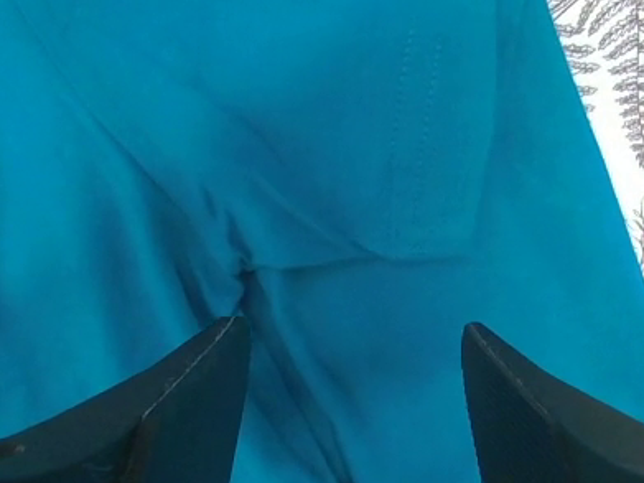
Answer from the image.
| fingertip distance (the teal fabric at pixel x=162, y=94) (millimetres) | 80 |
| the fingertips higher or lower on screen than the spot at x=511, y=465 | higher |
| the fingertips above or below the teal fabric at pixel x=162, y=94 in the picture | below |
